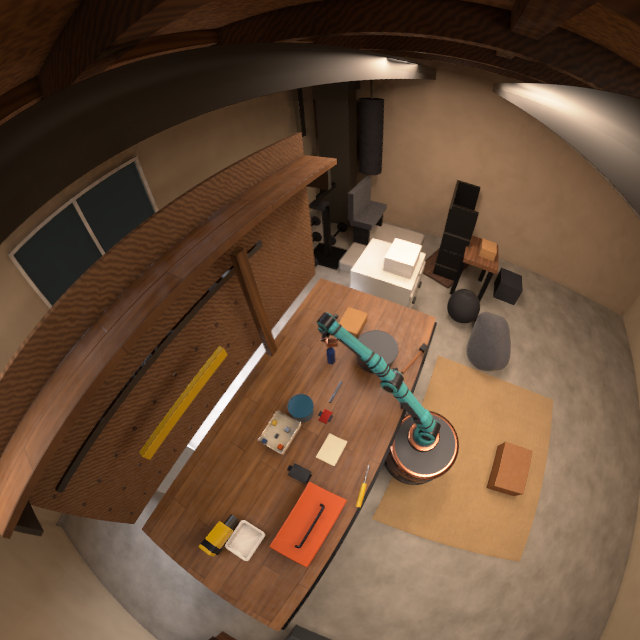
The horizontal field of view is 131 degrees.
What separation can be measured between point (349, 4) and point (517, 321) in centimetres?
381.7

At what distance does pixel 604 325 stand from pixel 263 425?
17.203 feet

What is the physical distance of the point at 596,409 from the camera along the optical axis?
7.105 ft

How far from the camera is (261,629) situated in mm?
1280

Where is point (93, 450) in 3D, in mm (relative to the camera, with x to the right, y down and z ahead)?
(-1079, 622, 920)

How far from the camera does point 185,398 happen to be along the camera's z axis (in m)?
1.071

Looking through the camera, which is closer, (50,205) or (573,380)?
(50,205)

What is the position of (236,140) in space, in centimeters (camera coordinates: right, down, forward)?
(-96.4, -207.3, 267.2)

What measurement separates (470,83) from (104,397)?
4616 millimetres

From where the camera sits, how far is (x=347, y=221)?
178.27 inches

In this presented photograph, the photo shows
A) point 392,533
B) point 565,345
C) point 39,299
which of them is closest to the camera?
point 39,299

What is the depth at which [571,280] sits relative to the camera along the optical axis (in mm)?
3334

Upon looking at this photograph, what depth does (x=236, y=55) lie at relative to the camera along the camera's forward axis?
1.466ft

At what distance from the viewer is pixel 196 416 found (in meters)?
1.632

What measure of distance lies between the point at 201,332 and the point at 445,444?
1947 mm

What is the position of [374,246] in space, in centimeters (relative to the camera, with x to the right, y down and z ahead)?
(61.6, -83.1, 304.7)

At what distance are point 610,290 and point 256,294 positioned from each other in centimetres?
550.2

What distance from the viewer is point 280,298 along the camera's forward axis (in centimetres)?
214.2

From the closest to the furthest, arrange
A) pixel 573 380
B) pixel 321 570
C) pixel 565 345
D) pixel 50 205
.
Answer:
pixel 321 570, pixel 50 205, pixel 573 380, pixel 565 345

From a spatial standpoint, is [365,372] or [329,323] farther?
[365,372]

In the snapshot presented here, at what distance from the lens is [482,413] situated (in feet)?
7.981

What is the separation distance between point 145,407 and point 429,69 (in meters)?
3.892

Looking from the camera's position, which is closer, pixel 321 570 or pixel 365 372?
pixel 321 570
